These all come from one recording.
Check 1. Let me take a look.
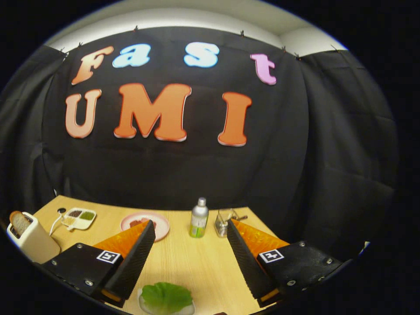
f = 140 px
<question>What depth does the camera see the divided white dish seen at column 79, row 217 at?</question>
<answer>I'd say 14.0 inches.</answer>
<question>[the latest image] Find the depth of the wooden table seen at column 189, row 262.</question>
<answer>Approximately 12.3 inches.</answer>
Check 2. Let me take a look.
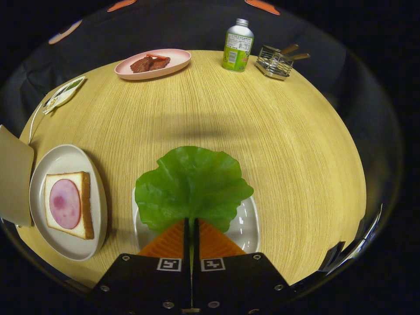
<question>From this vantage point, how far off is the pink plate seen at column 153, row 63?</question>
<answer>Its depth is about 10.2 inches.</answer>
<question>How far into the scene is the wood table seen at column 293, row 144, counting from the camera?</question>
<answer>It's 8.4 inches away.</answer>
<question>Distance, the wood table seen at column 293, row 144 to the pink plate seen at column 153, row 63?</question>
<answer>Just about 14.4 inches.</answer>
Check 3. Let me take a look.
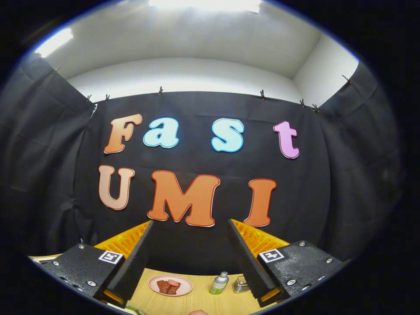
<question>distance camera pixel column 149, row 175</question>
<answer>Pixel column 149, row 175 sits about 29.2 inches away.</answer>
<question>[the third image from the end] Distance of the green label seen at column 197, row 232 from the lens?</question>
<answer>16.8 inches or so.</answer>
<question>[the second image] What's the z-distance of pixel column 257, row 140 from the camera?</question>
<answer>Estimated at 8.2 inches.</answer>
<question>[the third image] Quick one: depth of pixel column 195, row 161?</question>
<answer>About 30.3 inches from the camera.</answer>
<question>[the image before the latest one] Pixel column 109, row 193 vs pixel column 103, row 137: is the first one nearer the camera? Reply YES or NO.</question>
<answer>YES.</answer>
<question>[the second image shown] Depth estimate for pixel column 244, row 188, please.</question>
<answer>Its depth is about 6.0 inches.</answer>
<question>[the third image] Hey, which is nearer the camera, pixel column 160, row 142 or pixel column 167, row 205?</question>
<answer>The closer one is pixel column 167, row 205.</answer>
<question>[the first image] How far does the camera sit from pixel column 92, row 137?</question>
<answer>The depth is 22.7 inches.</answer>
